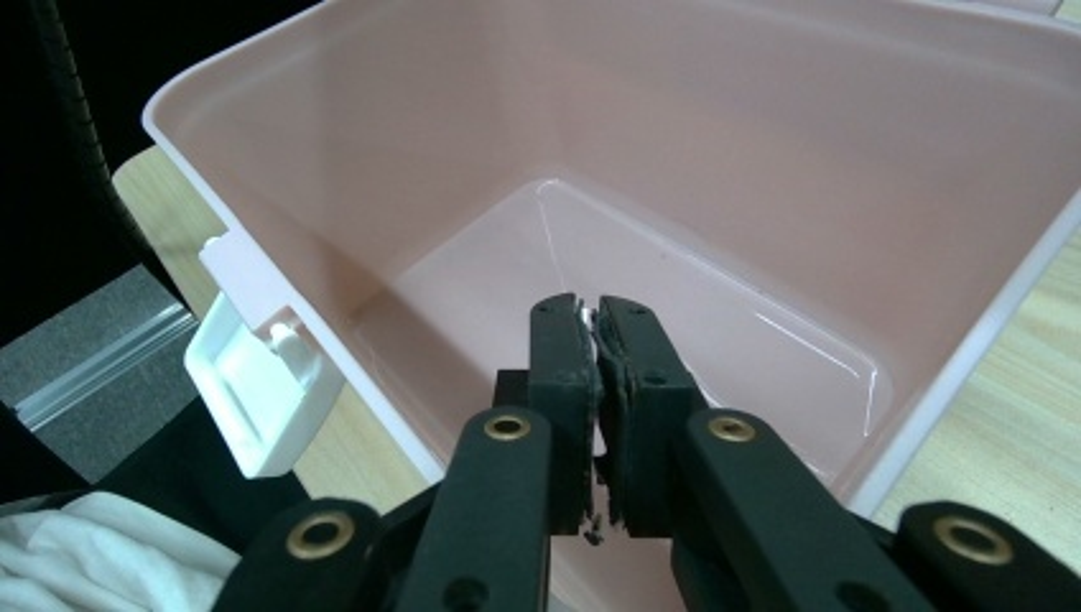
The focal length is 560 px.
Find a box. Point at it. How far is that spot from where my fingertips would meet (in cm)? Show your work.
Where the fingertips would meet: at (583, 337), depth ≈ 11.2 cm
Box: at (778, 167), depth ≈ 19.4 cm
Forward = object depth − fingertip depth = 19.4 − 11.2 = 8.2 cm
Right of the fingertips ≈ 7.5 cm
Down from the fingertips ≈ -5.5 cm
Distance = √(forward² + right² + down²) = √(8.2² + 7.5² + (-5.5)²) = 12.4 cm
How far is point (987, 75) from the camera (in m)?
0.13
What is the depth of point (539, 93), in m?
0.26
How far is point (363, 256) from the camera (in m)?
0.26
